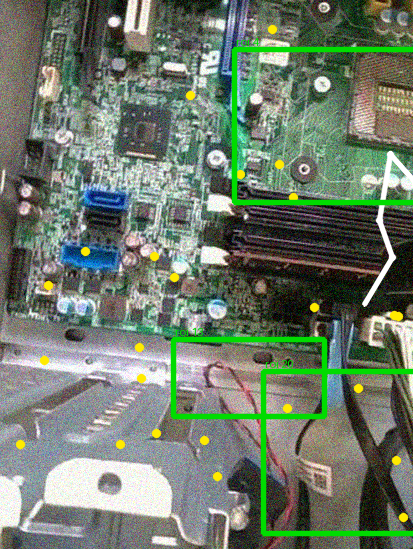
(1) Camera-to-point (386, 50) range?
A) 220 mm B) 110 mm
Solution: A)
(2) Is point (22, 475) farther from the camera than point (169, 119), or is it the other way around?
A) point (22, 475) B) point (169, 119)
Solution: B)
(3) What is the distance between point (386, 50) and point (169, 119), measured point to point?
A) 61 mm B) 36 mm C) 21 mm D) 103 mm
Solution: D)
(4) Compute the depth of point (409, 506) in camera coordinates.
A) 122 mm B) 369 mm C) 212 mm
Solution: C)
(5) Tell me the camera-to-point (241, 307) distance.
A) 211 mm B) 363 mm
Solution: A)
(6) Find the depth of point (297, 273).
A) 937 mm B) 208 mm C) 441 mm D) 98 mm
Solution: B)
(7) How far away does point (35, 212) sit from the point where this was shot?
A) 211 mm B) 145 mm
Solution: A)
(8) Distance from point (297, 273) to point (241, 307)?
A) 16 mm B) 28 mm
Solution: B)
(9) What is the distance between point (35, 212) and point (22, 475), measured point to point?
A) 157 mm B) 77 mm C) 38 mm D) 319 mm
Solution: A)
